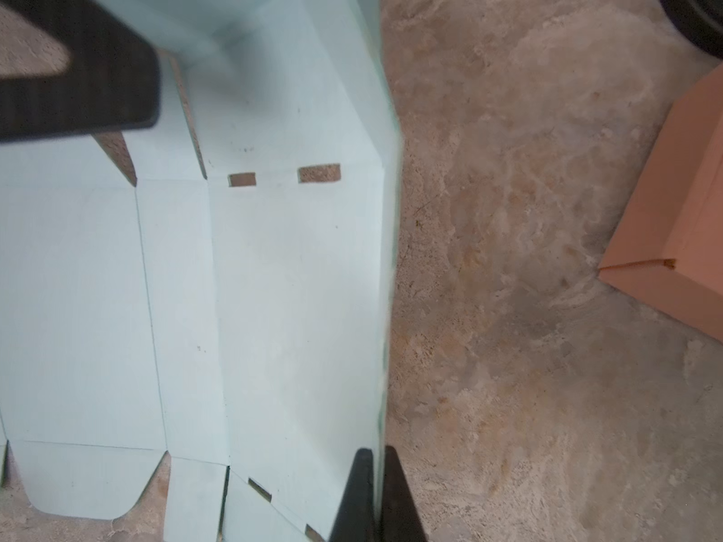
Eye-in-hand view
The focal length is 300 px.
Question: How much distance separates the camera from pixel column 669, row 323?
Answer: Approximately 168mm

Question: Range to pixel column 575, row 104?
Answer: Approximately 180mm

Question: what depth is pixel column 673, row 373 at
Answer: Approximately 165mm

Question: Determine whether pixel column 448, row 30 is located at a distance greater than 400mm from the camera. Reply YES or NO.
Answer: NO

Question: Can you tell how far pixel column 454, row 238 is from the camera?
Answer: Approximately 179mm

